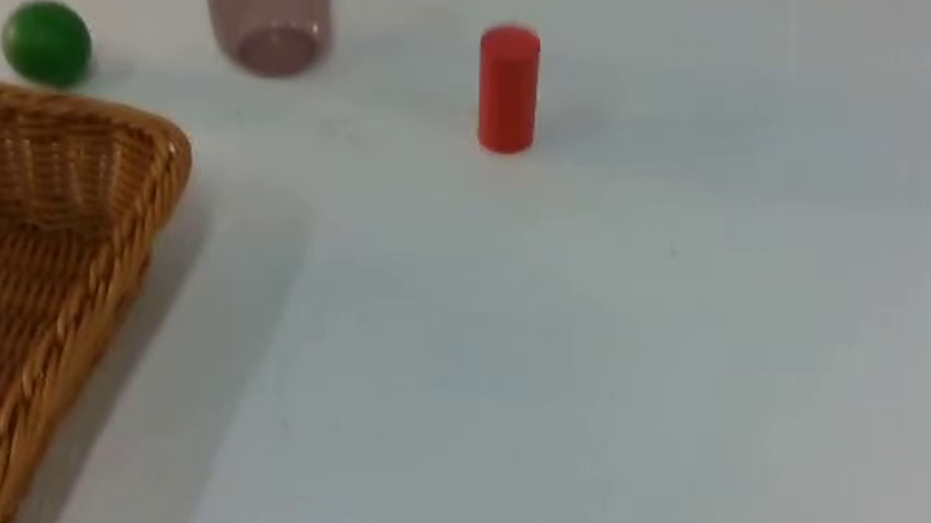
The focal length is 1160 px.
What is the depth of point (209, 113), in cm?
61.6
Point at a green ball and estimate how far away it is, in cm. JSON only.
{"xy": [46, 39], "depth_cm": 60.2}
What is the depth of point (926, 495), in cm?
46.6
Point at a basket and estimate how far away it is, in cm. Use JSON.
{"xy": [16, 202], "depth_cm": 54.2}
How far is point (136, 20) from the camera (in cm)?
67.1
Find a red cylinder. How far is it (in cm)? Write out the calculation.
Pixel: (510, 45)
Edge pixels: (506, 152), (511, 26)
Apparent size = √((511 − 506)² + (152 − 26)²) = 126 px
True size ≈ 6.4 cm
Distance from the camera = focal length × true size / apparent size = 1160 × 6.4 / 126 = 58.9 cm
